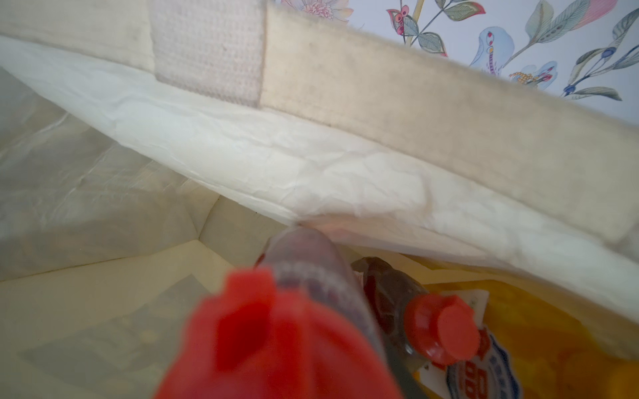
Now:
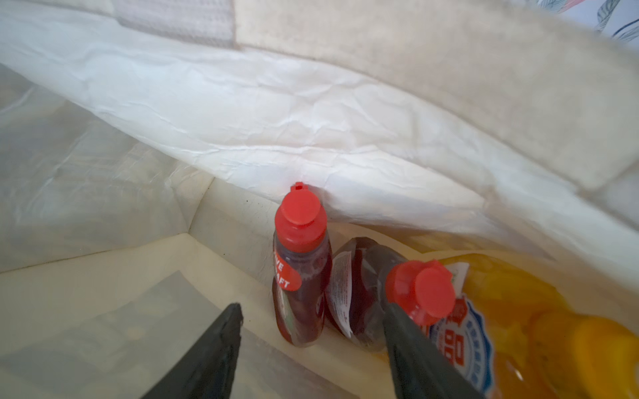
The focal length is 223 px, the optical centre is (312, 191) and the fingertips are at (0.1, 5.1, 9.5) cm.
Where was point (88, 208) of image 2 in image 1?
[105, 218]
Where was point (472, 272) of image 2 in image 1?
[493, 302]
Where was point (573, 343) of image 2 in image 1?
[608, 392]
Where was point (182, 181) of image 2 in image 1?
[193, 190]
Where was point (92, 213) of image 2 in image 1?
[109, 222]
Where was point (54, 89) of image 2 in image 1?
[87, 122]
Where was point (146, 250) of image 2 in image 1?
[158, 257]
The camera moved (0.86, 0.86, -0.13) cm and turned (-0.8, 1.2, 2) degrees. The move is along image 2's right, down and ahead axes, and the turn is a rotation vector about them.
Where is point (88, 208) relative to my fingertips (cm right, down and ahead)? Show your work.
In image 1: (105, 218)
Lens distortion: small, but non-square pixels can throw off triangulation
Depth ≈ 16.3 cm
Right of the camera = (x − centre x) × depth / focal length = (88 − 312) × 16.3 / 223 = -16.4 cm
Down from the camera = (y − centre y) × depth / focal length = (208 − 191) × 16.3 / 223 = 1.2 cm
From the fingertips = (right, down, depth) − fingertips = (-16.4, 1.2, 16.3) − (0.1, 5.1, 9.5) = (-16.5, -3.9, 6.8) cm
Between the fingers? no
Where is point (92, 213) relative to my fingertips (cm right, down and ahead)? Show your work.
In image 1: (109, 222)
Lens distortion: small, but non-square pixels can throw off triangulation
Depth ≈ 16.8 cm
Right of the camera = (x − centre x) × depth / focal length = (92 − 312) × 16.8 / 223 = -16.6 cm
Down from the camera = (y − centre y) × depth / focal length = (213 − 191) × 16.8 / 223 = 1.7 cm
From the fingertips = (right, down, depth) − fingertips = (-16.6, 1.7, 16.8) − (0.1, 5.1, 9.5) = (-16.7, -3.4, 7.3) cm
Between the fingers? no
